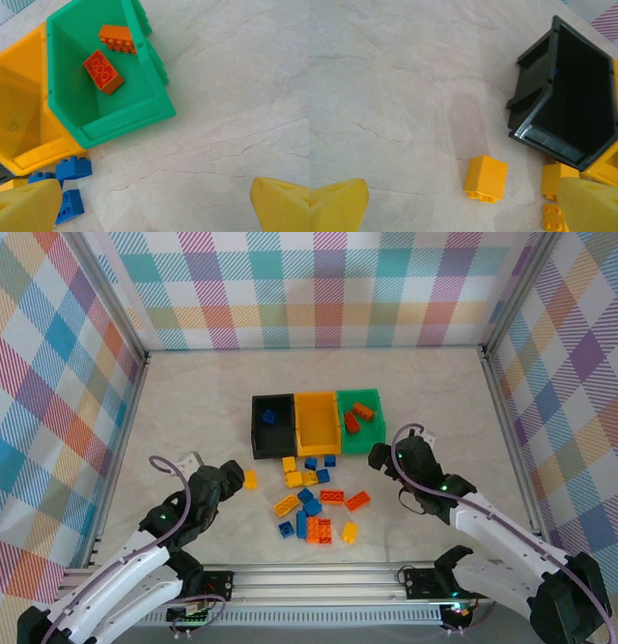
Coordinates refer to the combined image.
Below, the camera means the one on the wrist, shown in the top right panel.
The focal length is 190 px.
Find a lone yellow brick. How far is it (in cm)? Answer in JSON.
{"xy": [485, 178], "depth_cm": 19.1}
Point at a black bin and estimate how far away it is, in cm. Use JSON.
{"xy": [536, 82], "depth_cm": 23.3}
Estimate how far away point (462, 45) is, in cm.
28.1
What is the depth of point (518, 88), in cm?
29.0
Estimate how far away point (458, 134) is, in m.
0.230
